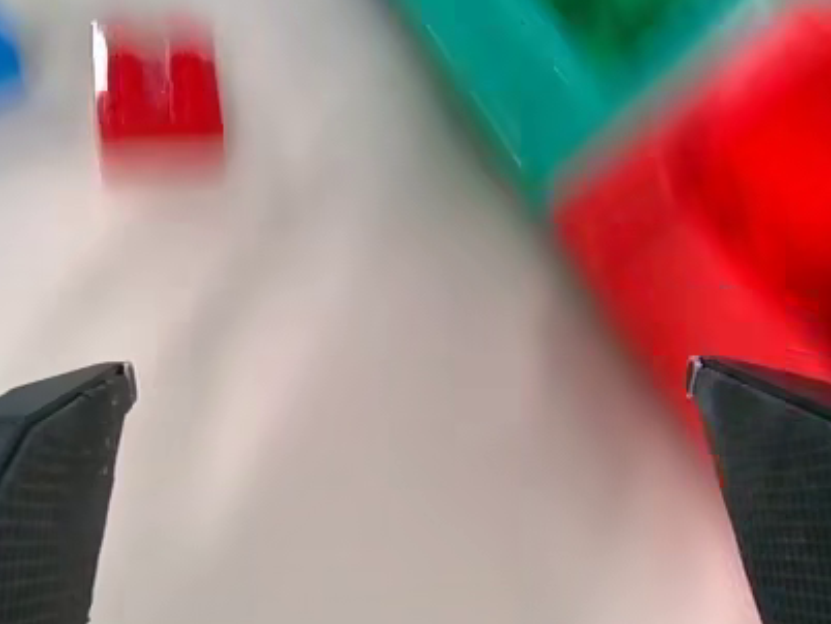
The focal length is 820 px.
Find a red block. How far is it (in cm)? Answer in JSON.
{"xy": [156, 79], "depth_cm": 22.4}
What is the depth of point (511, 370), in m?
0.20
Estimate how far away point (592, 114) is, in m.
0.19
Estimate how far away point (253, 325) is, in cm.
19.9
